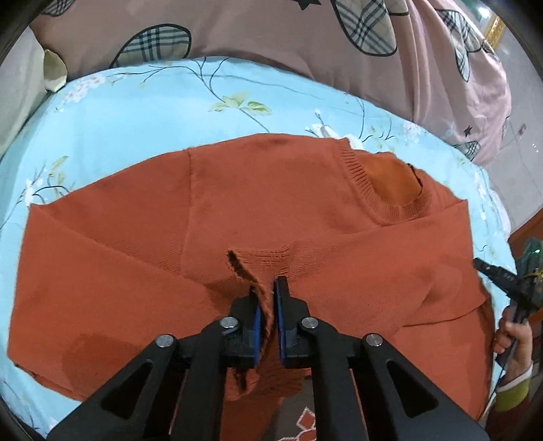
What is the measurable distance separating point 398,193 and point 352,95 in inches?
8.22

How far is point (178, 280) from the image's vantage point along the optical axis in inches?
5.16

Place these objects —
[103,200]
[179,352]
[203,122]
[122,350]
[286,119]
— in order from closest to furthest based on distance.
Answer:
[179,352] → [122,350] → [103,200] → [203,122] → [286,119]

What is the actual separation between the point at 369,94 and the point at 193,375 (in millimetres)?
435

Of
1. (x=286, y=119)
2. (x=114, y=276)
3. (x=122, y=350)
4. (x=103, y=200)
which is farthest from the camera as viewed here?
(x=286, y=119)

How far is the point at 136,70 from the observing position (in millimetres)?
190

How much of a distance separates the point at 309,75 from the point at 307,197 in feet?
0.781

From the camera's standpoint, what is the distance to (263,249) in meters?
0.160

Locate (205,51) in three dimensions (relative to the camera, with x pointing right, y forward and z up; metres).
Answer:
(-0.092, 0.220, 0.261)

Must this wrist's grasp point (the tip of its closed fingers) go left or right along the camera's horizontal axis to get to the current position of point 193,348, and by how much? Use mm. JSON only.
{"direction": "left", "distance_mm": 27}

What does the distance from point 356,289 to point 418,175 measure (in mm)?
212

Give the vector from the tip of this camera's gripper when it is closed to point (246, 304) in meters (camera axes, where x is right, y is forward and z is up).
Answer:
(-0.009, -0.039, -0.001)

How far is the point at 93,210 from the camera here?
5.08 inches

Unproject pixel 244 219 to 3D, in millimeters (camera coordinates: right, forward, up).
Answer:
(-18, 164, 6)

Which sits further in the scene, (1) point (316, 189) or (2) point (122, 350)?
(1) point (316, 189)

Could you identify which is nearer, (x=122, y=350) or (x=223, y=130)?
(x=122, y=350)

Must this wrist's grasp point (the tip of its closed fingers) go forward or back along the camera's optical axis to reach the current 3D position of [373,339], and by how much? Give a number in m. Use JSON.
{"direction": "back", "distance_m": 0.068}

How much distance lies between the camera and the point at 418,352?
150 mm

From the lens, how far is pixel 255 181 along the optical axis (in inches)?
6.98

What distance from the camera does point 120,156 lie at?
0.155m

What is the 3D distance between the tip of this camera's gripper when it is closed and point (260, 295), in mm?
32

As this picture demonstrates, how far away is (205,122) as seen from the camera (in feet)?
0.632

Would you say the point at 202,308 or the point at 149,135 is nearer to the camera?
the point at 202,308

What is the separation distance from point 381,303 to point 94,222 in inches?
9.53

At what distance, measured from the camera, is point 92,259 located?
113 mm

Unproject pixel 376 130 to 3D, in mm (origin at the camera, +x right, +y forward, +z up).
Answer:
(182, 288, 160)

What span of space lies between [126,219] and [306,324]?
147mm
